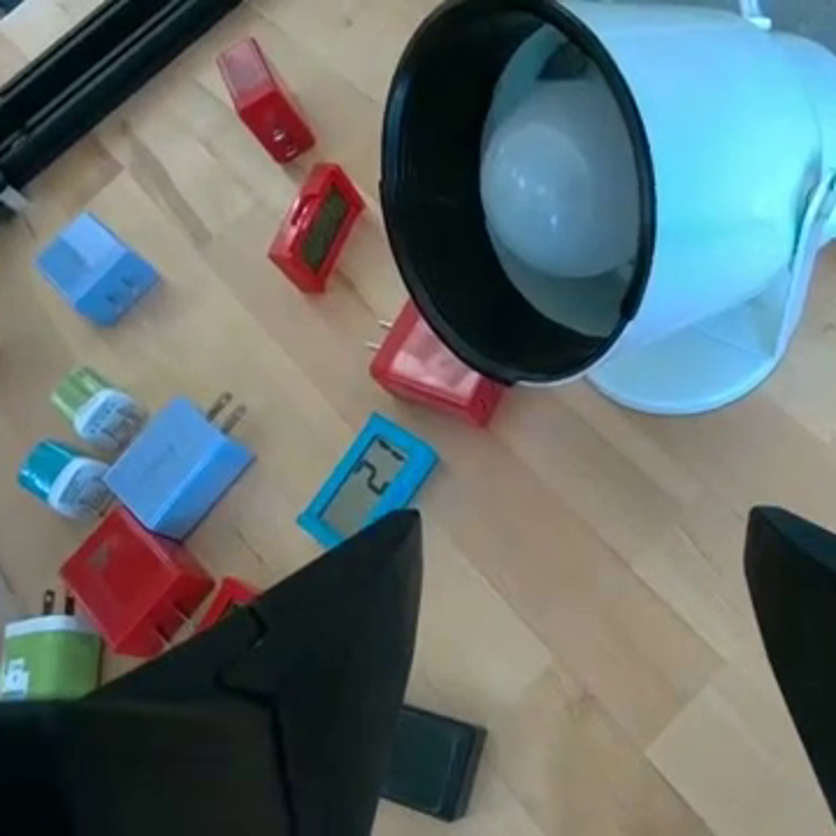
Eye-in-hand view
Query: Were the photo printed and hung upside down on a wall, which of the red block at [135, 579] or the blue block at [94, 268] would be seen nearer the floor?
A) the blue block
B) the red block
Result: A
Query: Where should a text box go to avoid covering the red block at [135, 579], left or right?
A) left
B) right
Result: B
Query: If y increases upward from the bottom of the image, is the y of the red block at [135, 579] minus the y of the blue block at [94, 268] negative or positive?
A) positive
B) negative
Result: B
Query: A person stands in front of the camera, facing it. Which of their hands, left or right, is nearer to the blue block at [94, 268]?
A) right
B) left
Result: A
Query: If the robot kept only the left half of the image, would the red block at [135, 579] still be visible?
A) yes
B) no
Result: A
